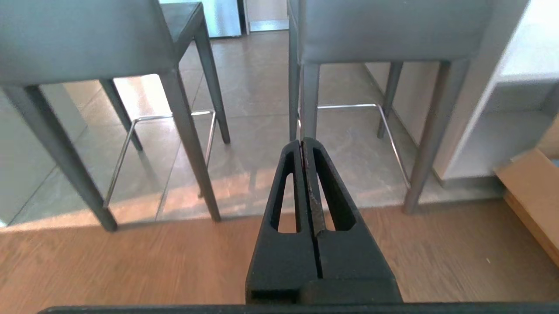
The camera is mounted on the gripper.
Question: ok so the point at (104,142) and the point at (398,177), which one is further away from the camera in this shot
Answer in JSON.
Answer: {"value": "point at (104,142)"}

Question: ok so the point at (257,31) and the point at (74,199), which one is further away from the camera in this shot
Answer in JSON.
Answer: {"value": "point at (257,31)"}

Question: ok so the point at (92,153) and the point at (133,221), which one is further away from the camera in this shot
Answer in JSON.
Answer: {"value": "point at (92,153)"}

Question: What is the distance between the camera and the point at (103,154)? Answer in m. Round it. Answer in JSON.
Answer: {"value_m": 1.2}

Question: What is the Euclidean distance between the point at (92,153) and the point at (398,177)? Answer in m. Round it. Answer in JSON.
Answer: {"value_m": 1.3}

